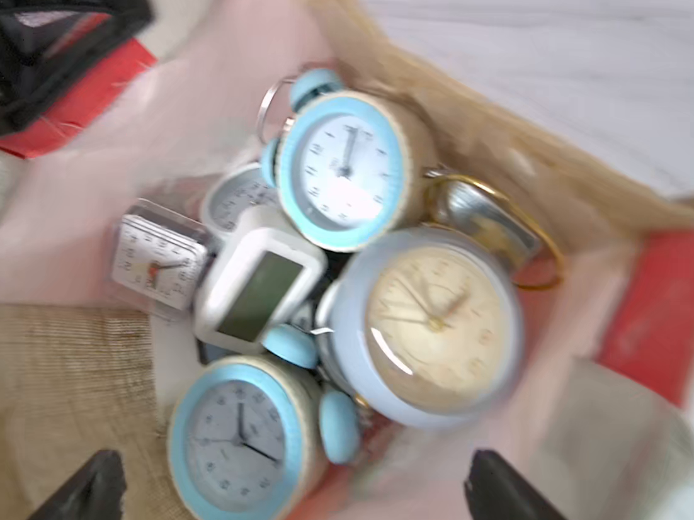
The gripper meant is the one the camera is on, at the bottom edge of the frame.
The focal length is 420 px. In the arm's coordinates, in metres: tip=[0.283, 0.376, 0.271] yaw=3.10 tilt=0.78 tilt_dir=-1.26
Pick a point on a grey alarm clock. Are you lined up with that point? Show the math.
Grey alarm clock: at (429, 327)
Spot straight below the gripper: (381, 411)
Gap right in the picture ≈ 0.028 m
Gap up in the picture ≈ 0.037 m
Picture right, in the arm's axes = (cos(yaw), sin(yaw)) = (cos(3.10), sin(3.10)) = (-0.999, 0.042)
Picture up, in the arm's axes = (-sin(yaw), cos(yaw)) = (-0.042, -0.999)
Move = gap right * picture right + gap up * picture up = 0.028 * (-0.999, 0.042) + 0.037 * (-0.042, -0.999) = (-0.030, -0.036) m
Target = tip + move = (0.283, 0.376) + (-0.030, -0.036) = (0.253, 0.340) m
Length of the move = sqrt((-0.030)^2 + (-0.036)^2) = 0.047 m
Lined up (within 0.02 m)? 0.047 >= 0.02, so no
